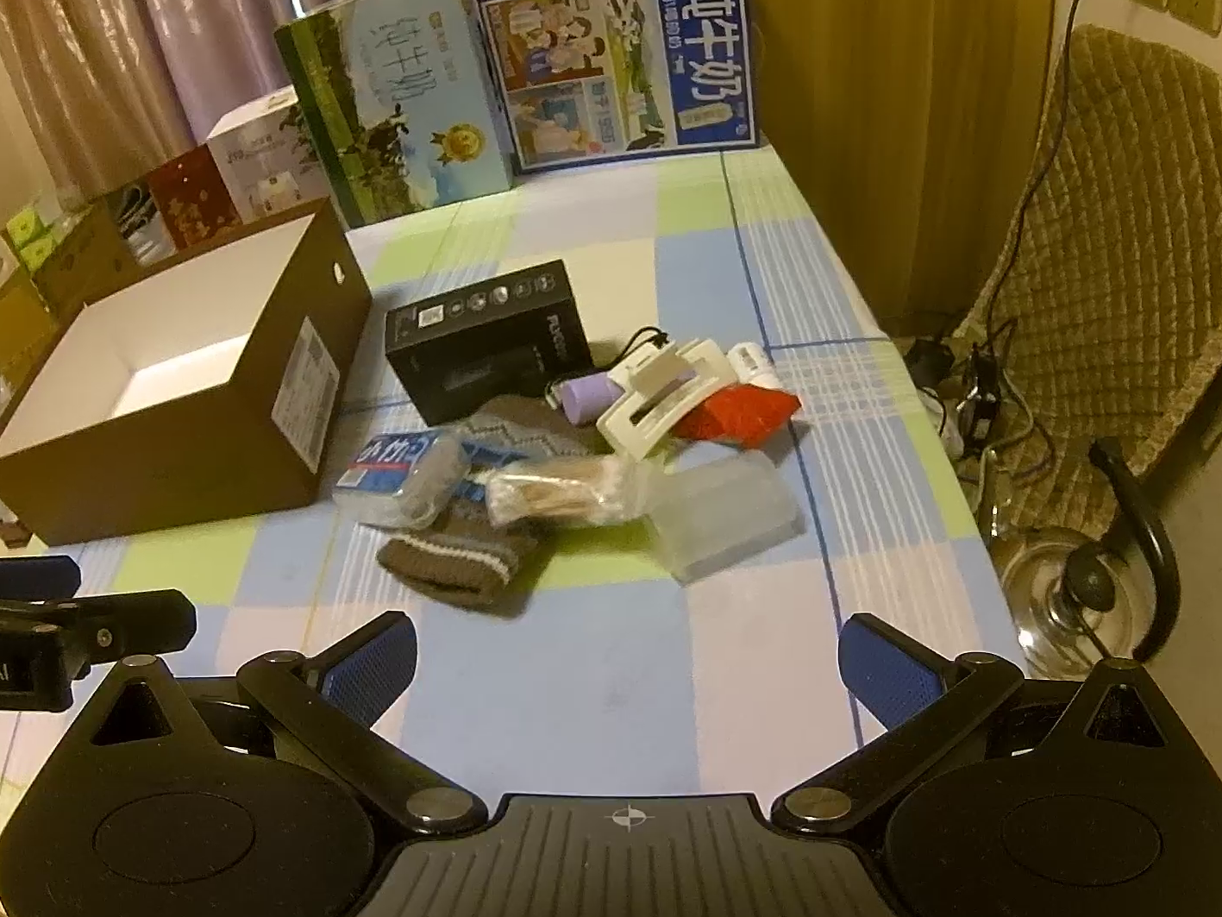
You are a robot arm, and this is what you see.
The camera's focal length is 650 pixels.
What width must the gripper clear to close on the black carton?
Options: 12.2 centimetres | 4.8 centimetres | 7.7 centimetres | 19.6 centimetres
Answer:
7.7 centimetres
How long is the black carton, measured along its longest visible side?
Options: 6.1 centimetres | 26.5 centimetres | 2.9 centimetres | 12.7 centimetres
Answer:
12.7 centimetres
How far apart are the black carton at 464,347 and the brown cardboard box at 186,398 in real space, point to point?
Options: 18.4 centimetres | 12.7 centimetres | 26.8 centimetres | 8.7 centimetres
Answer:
18.4 centimetres
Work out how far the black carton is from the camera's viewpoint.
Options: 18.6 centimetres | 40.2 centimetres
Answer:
40.2 centimetres
